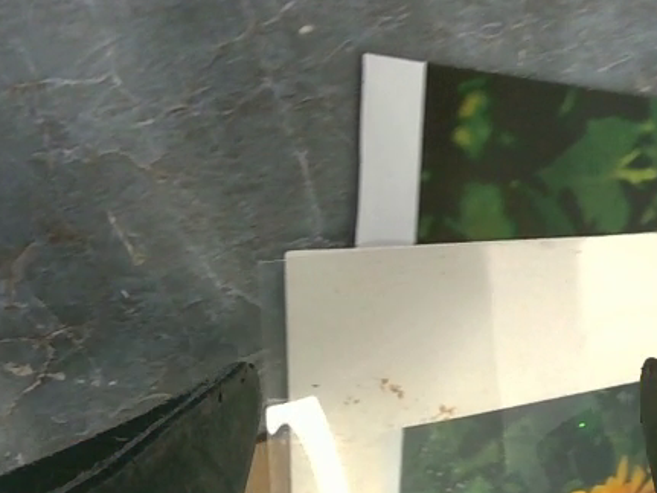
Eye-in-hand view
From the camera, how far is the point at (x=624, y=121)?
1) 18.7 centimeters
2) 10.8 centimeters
1) 18.7 centimeters
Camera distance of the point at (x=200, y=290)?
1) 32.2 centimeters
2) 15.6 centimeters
2) 15.6 centimeters
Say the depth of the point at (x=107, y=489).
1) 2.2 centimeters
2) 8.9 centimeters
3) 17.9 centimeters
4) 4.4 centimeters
2) 8.9 centimeters
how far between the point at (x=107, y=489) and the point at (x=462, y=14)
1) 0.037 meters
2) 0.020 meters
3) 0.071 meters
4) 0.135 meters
4) 0.135 meters
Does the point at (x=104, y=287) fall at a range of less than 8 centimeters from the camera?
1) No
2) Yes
1) No
